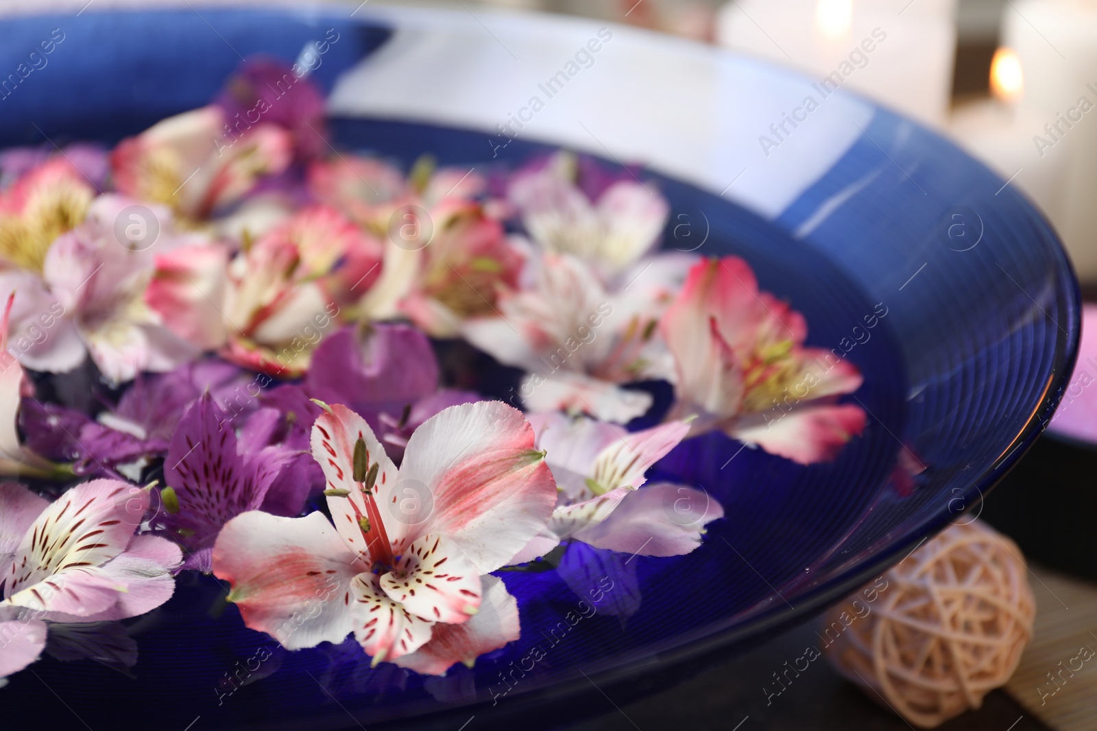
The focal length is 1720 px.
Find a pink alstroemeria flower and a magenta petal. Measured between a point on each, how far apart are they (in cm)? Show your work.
Pink alstroemeria flower: pixel (398, 539), depth ≈ 30.7 cm
Magenta petal: pixel (211, 475), depth ≈ 31.9 cm
Difference in the image plane ≈ 3.7 cm
Depth difference = 31.9 − 30.7 = 1.2 cm
Straight-line distance = √(difference in the image plane² + depth difference²) = √(3.7² + 1.2²) = 3.9 cm
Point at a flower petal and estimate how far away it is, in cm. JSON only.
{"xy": [480, 480], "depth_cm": 30.4}
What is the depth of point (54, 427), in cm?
34.5
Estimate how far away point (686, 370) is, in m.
0.361
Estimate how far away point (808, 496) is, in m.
0.335
